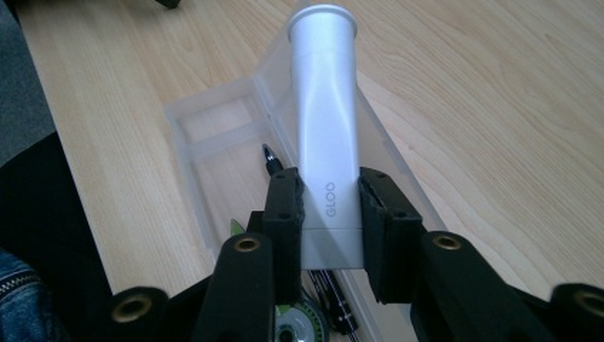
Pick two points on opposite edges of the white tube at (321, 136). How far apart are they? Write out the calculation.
Actual size ≈ 1.9 cm
Edge pixels: (300, 137), (355, 135)
Apparent size = √((355 − 300)² + (137 − 135)²) = 55 px
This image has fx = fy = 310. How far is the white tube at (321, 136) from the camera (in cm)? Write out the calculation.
Distance from the camera = focal length × actual size / apparent size = 310 × 1.9 / 55 = 10.7 cm
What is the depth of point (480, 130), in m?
0.25
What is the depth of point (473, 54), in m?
0.28
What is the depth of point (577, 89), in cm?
26.1
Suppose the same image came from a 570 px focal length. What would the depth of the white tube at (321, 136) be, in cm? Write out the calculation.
Distance from the camera = focal length × actual size / apparent size = 570 × 1.9 / 55 = 19.7 cm
